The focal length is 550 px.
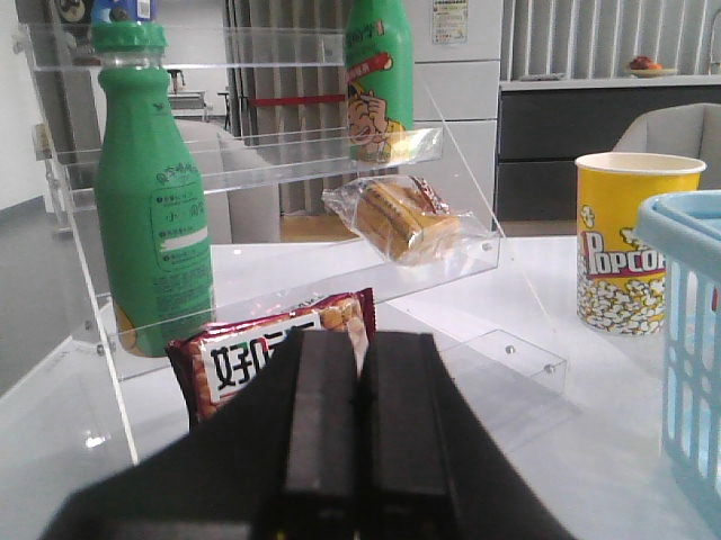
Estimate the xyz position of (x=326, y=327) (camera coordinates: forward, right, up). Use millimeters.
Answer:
(370, -23, -54)

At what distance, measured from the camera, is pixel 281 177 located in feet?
1.492

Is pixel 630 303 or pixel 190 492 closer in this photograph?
pixel 190 492

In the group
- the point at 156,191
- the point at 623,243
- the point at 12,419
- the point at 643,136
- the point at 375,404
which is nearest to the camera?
the point at 375,404

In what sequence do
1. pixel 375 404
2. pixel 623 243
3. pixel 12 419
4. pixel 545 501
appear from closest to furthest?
1. pixel 375 404
2. pixel 545 501
3. pixel 12 419
4. pixel 623 243

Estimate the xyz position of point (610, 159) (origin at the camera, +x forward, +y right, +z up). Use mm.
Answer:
(601, 267, 95)

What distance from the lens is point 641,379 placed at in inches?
20.06

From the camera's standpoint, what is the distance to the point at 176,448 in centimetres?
7.2

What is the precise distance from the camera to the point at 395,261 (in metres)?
0.449

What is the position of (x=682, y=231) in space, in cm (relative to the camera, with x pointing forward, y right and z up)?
(30.9, 17.7, 0.9)

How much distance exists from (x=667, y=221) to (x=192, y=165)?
0.288m

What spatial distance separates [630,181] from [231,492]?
1.776 ft

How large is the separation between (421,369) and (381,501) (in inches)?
1.29

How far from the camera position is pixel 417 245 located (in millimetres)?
444

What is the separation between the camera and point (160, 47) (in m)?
0.327

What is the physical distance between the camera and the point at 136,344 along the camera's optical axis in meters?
0.355

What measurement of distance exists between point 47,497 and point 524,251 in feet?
2.258

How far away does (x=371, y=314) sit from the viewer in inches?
15.62

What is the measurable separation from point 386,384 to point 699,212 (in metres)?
0.375

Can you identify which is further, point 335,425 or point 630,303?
point 630,303

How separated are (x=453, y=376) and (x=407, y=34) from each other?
0.316 m

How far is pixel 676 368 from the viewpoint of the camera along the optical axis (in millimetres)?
366

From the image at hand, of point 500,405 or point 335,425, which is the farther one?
point 500,405
